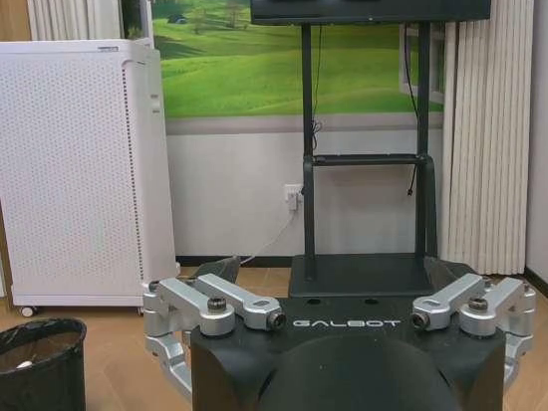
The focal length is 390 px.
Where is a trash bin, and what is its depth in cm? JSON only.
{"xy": [36, 365], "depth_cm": 87.5}
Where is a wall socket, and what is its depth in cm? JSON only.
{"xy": [293, 196], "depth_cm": 193.2}
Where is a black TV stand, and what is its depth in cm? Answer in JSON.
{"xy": [369, 274], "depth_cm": 172.0}
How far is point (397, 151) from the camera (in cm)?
189.9
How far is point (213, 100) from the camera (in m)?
1.899
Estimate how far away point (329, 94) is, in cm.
186.6
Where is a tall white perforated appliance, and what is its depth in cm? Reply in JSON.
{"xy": [85, 194], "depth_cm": 145.5}
